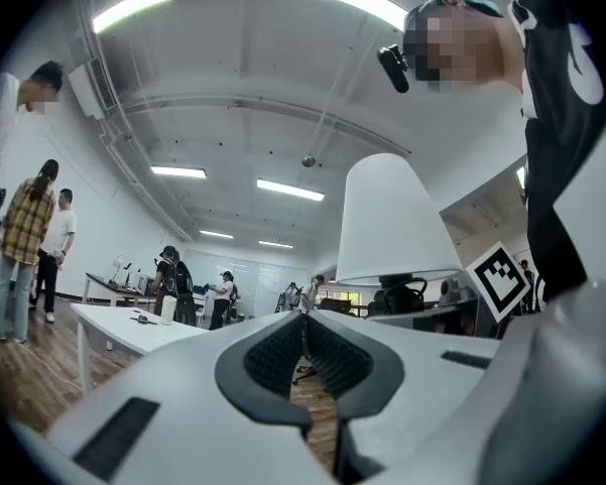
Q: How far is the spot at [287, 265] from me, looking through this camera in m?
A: 5.95 m
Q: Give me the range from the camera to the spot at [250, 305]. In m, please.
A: 5.17 m
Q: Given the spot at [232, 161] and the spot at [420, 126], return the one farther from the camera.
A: The spot at [232, 161]
